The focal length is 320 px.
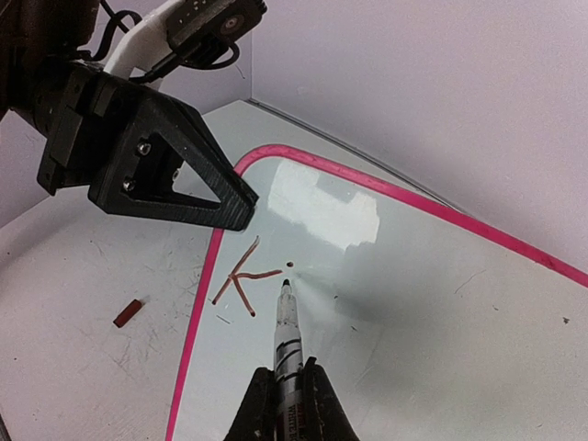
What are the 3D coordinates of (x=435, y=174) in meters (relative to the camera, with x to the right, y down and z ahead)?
(0.280, -0.088, 0.548)

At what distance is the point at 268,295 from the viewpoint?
15.9 centimetres

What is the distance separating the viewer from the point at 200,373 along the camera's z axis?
7.18 inches

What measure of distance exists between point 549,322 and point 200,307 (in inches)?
7.45

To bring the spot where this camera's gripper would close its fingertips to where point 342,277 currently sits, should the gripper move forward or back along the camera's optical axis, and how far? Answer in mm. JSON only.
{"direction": "forward", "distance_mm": 52}

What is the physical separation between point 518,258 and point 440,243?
4.0 centimetres

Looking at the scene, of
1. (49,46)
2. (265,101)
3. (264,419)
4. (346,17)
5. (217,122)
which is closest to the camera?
(264,419)

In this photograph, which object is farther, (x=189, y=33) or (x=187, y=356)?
(x=187, y=356)

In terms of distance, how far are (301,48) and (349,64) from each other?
12.4 cm

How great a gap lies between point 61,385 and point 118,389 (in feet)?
0.260

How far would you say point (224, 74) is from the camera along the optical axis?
2.300ft

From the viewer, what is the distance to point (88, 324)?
32.7 cm

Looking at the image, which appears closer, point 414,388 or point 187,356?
point 414,388

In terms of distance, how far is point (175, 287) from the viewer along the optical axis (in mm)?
378

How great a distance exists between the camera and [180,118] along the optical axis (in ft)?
0.481

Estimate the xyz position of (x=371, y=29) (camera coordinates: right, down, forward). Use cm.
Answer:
(15.1, -33.8, 47.7)

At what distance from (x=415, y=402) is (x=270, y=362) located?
0.083m

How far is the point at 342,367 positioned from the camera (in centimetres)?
15.1

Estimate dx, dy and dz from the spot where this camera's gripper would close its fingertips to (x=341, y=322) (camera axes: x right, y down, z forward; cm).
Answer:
(2.5, -0.1, 5.5)

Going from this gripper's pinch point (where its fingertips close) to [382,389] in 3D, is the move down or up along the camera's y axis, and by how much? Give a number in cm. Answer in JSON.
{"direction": "down", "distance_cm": 3.7}

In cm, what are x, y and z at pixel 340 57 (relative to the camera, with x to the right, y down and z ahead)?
(10.5, -32.0, 55.8)

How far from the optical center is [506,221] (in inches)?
18.70

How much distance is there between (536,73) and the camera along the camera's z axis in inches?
12.67

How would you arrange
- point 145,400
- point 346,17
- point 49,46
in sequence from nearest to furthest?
point 49,46
point 145,400
point 346,17

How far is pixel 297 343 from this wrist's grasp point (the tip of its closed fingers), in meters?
0.014

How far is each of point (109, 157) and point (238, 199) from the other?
2.81 inches
